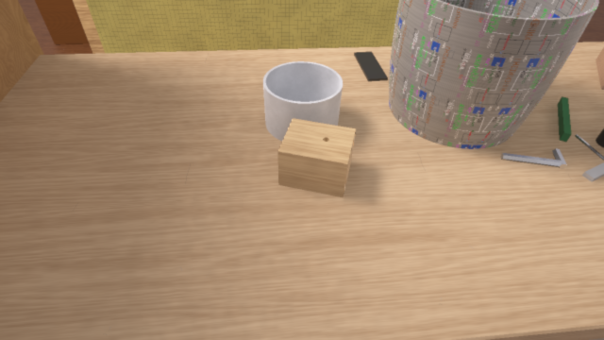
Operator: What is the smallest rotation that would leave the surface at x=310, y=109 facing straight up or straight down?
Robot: Around 90 degrees.
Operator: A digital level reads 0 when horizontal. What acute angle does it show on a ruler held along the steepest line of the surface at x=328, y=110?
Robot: Around 89 degrees.
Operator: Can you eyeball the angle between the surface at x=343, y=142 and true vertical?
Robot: Around 90 degrees.
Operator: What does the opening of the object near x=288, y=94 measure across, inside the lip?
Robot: Around 9.6 cm.
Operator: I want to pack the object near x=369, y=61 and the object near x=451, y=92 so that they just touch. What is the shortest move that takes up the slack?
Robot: Around 2.0 cm.
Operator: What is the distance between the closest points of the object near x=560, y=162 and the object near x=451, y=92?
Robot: Around 1.8 cm.
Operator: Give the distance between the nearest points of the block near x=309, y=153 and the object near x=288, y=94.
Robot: Around 1.3 cm.
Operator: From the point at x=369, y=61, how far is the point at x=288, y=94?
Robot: Around 18.8 cm.
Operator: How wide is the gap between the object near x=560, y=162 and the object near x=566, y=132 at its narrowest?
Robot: Around 3.3 cm.
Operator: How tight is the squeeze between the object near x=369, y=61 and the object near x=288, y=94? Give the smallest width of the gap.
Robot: Around 10.6 cm.
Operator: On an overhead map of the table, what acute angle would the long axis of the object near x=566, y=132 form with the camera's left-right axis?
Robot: Around 65 degrees.
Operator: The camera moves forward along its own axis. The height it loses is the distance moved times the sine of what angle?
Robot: Around 44 degrees.
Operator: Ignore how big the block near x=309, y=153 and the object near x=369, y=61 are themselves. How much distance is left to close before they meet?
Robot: Around 20.0 cm.
